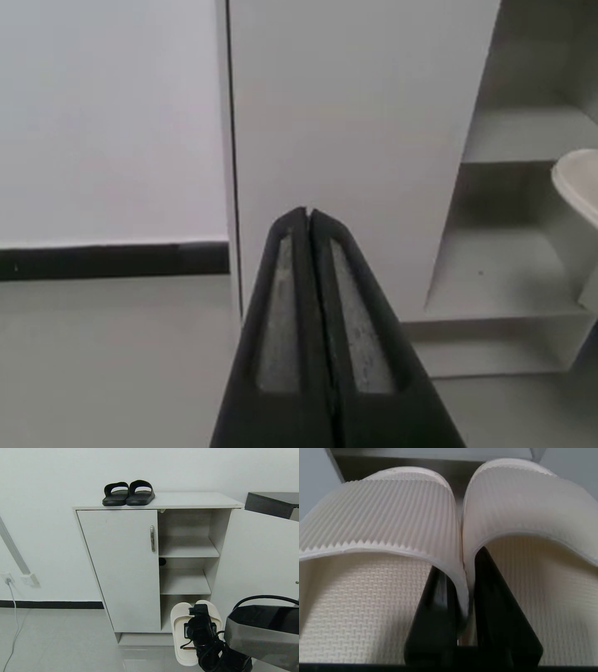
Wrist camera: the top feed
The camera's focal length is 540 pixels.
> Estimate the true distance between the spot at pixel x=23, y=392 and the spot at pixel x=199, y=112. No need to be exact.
47 cm.
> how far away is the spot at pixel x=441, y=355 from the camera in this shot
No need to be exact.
82 cm.
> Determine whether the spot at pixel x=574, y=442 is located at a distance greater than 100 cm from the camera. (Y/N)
N.
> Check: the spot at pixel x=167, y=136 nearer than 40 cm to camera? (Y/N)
N.
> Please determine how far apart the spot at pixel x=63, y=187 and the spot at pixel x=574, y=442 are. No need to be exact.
82 cm.
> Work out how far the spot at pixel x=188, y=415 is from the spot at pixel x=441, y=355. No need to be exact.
38 cm.
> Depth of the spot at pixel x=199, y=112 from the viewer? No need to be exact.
76 cm.
